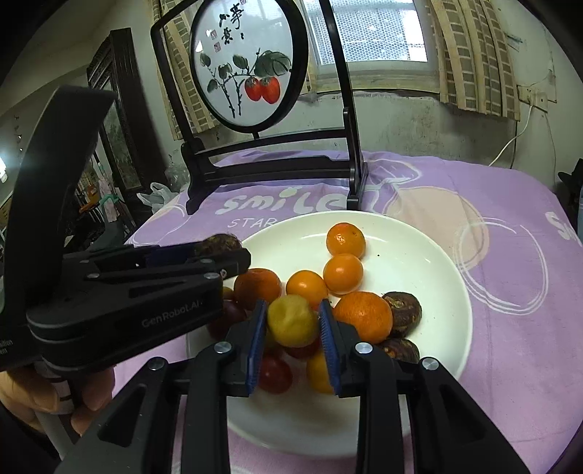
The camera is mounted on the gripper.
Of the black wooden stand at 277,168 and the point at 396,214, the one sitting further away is the black wooden stand at 277,168.
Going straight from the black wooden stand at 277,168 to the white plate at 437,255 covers 31 centimetres.
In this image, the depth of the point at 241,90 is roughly 30 centimetres.
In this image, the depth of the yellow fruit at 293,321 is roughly 11 centimetres.
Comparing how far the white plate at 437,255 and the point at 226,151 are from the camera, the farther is the point at 226,151.
